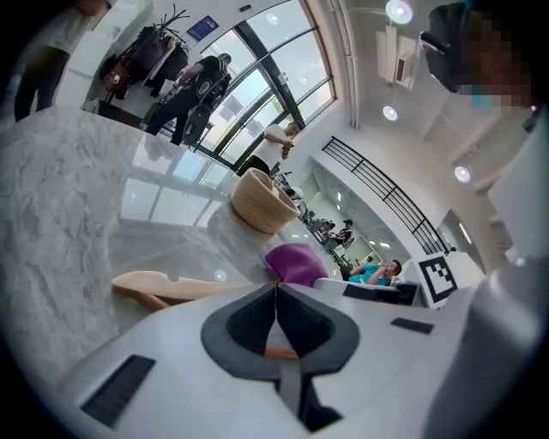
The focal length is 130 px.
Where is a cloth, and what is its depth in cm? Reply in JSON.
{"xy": [294, 262], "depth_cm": 19.0}
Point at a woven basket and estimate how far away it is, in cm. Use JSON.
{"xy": [266, 211], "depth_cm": 27.9}
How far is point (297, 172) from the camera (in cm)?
519.2
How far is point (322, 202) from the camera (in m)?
6.419
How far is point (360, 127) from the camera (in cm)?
421.3
